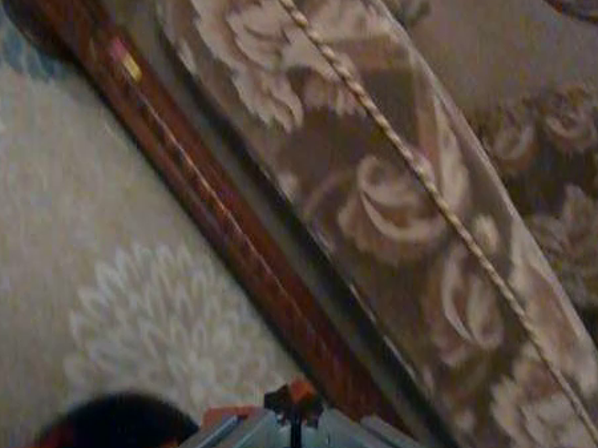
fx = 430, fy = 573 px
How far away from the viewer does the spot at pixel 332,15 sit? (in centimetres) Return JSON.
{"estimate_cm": 57}
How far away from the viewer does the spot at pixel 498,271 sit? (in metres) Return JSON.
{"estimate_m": 0.63}
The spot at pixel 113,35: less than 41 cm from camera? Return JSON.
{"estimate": false}
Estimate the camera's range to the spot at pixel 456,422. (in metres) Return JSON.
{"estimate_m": 0.68}
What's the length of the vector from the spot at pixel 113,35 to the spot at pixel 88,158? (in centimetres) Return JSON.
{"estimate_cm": 17}
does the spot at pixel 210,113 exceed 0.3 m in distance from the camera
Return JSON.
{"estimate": true}
